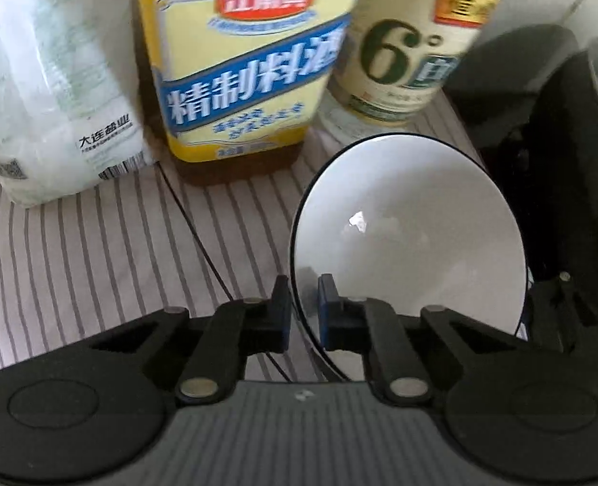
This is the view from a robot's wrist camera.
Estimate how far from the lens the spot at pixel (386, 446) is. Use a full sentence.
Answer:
From where the picture was taken, the spot at pixel (386, 446) is about 5.0 centimetres away.
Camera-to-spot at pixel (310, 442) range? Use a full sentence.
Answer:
The scene depth at the spot at pixel (310, 442) is 5.1 centimetres.
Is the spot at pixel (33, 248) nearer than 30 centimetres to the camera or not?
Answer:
yep
